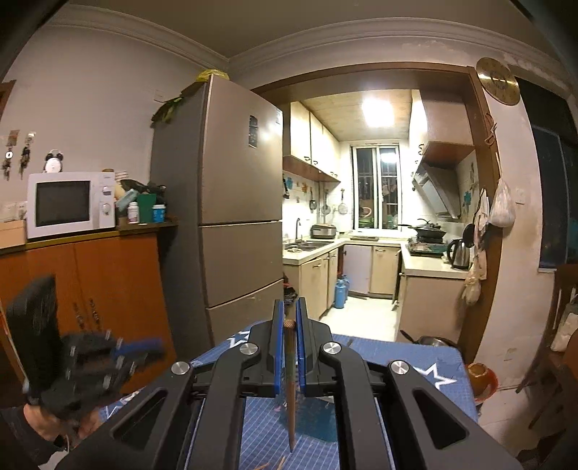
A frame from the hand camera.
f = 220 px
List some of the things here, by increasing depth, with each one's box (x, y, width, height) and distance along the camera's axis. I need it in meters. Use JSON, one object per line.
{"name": "green container", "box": [136, 194, 20, 29], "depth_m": 0.811}
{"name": "silver refrigerator", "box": [150, 76, 133, 283], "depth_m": 0.849}
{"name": "white plastic bag", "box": [462, 256, 19, 50], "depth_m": 0.958}
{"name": "black wok", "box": [400, 330, 61, 24], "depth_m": 1.210}
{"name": "electric kettle", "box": [447, 239, 23, 31], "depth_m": 1.248}
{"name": "black wok", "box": [398, 219, 48, 20], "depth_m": 1.728}
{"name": "blue gas bottle", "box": [335, 279, 12, 30], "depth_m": 2.649}

